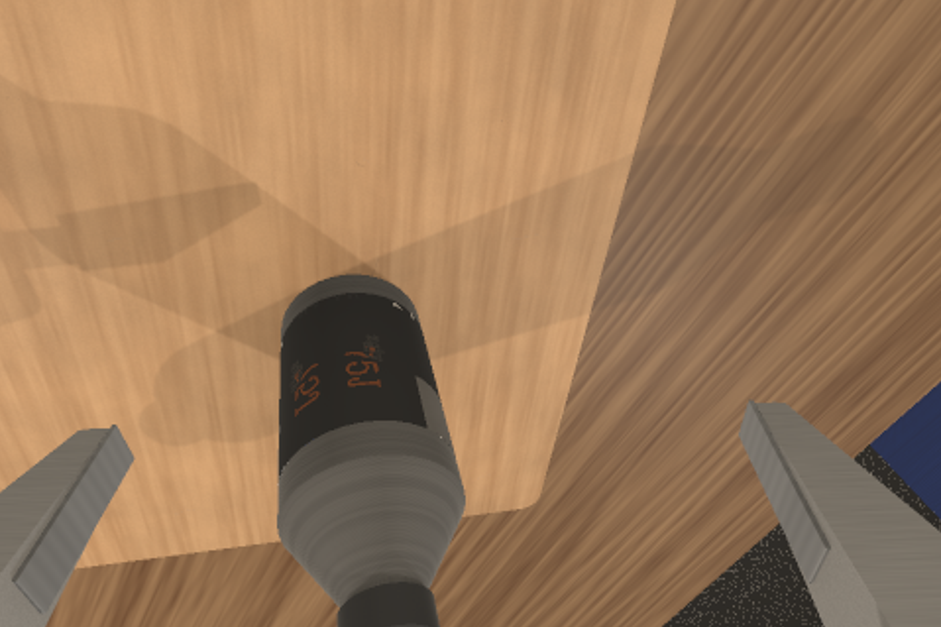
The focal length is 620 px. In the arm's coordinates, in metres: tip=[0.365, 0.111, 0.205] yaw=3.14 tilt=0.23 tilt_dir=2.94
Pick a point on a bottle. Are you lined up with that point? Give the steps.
Bottle: pixel (366, 468)
Going straight down, the gripper lands at: (356, 104)
Error right in the picture ≈ -0.018 m
Error up in the picture ≈ -0.076 m
Picture right, in the arm's axes = (cos(yaw), sin(yaw)) = (cos(3.14), sin(3.14)) = (-1.000, 0.002)
Picture up, in the arm's axes = (-sin(yaw), cos(yaw)) = (-0.002, -1.000)
Move = error right · picture right + error up · picture up = -0.018 · (-1.000, 0.002) + (-0.076) · (-0.002, -1.000) = (0.018, 0.076) m
New position = tip + move = (0.365, 0.111) + (0.018, 0.076) = (0.383, 0.187) m
Length of the move = √(0.018² + 0.076²) = 0.078 m
Lined up (within 0.02 m)? 0.078 ≥ 0.02, so no
